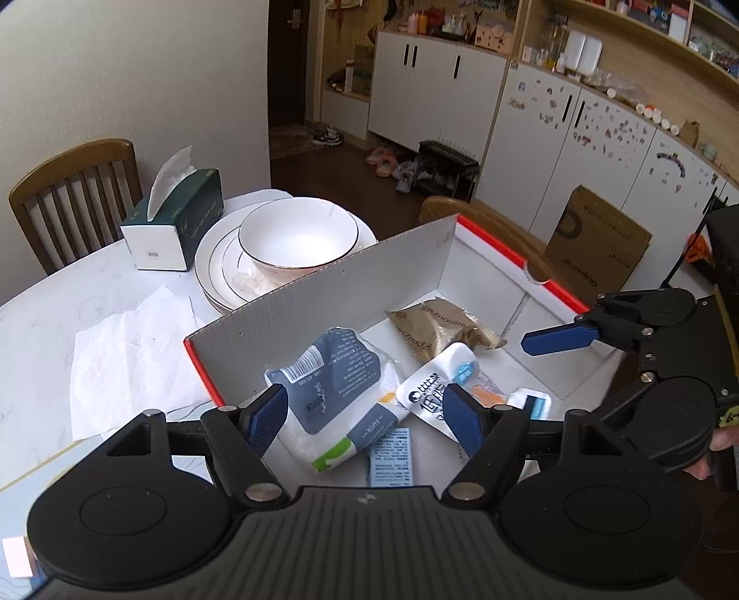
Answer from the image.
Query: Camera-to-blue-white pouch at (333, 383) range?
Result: Somewhere near 9.0 inches.
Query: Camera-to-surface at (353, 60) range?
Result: Somewhere near 84.6 inches.
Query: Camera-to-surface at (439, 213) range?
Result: Somewhere near 21.2 inches.
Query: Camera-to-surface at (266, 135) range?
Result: Somewhere near 43.9 inches.
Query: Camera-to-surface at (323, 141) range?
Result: Somewhere near 97.4 inches.
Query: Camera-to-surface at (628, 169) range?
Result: Somewhere near 44.8 inches.
